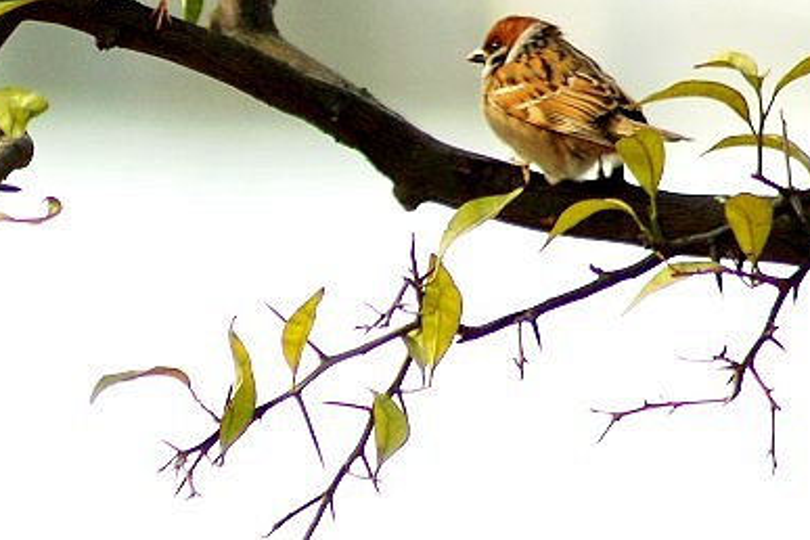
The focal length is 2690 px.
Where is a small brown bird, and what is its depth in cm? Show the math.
Position in the image: (553, 99)
Edges: (486, 40), (614, 153)
Apparent size = √((614 - 486)² + (153 - 40)²) = 171 px
True size ≈ 9.5 cm
Depth = focal length · true size / apparent size = 2690 · 9.5 / 171 = 149.4 cm
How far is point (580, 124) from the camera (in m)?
1.452
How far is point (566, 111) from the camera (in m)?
1.462
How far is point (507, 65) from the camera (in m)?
1.564
